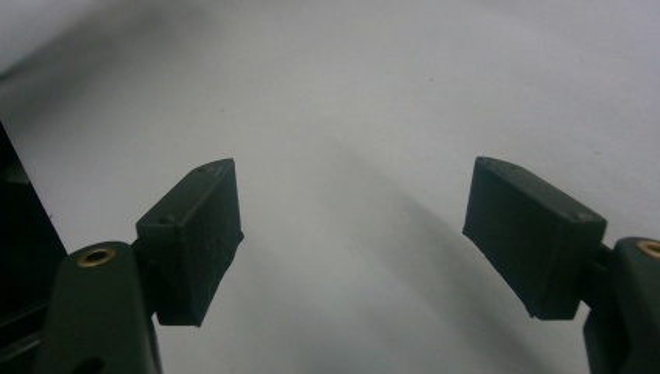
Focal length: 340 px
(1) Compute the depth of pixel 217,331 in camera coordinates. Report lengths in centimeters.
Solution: 14.0 cm.
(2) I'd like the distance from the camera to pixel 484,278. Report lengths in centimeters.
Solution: 11.9 cm.
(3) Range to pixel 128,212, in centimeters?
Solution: 17.8 cm.
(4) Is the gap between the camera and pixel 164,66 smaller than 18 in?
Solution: Yes.
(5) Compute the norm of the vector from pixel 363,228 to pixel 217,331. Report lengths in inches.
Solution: 2.9 in.
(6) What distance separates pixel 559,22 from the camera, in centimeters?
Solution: 15.0 cm.
